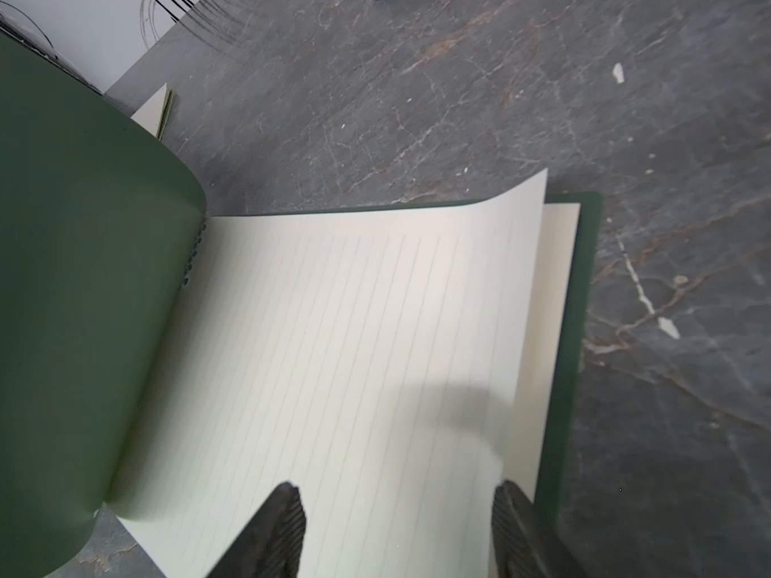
**From the camera's view, the space between the cream top page at (337, 364) and the dark green notebook at (37, 320) lies on which side of the dark green notebook at (37, 320), left or right?
(1) right
(2) left**
(1) right

**Suppose the dark green notebook at (37, 320) gets carried past the cream top page at (337, 364) to its far side. Would it go left or right across the image?
(1) right
(2) left**
(1) right

